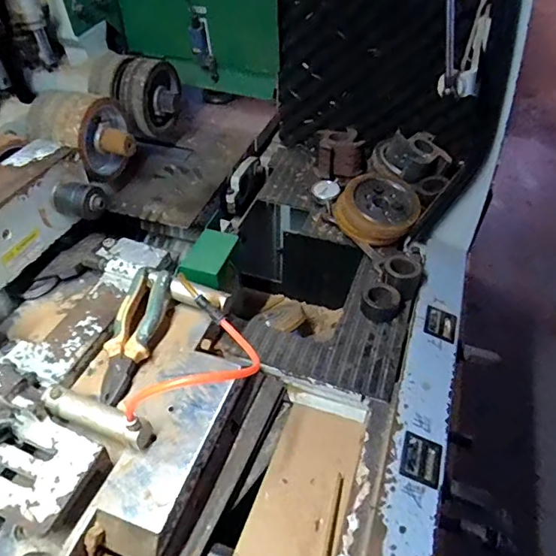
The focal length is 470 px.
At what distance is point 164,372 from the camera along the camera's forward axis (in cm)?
58.6

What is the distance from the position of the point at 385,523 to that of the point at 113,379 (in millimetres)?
347

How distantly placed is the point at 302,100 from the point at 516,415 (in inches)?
46.36

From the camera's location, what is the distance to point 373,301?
710mm

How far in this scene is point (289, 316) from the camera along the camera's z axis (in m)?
0.844

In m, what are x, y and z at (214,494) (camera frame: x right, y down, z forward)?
(-0.074, 0.254, 0.551)

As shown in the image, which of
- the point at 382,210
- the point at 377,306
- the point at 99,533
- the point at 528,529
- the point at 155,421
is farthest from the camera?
the point at 528,529

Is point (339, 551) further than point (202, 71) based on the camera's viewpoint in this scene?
No

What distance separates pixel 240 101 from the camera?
1.073 meters

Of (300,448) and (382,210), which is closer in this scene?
(300,448)

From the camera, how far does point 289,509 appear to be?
55.0 cm

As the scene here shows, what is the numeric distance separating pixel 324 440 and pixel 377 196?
0.435 meters

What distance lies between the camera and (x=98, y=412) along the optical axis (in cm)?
51.9

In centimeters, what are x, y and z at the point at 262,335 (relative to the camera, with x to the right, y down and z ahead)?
(-2.2, 8.3, 68.2)

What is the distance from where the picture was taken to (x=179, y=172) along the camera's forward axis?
0.897 metres

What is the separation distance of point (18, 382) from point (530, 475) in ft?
4.666

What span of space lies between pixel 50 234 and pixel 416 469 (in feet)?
1.889

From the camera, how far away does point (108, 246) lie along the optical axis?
0.719 m

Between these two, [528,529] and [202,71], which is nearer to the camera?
[202,71]

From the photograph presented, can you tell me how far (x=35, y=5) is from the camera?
2.607 ft

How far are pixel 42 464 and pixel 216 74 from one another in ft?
2.615

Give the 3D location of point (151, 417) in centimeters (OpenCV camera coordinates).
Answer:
(-14.7, 16.2, 54.7)

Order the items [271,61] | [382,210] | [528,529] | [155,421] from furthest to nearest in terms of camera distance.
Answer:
[528,529] > [271,61] > [382,210] > [155,421]
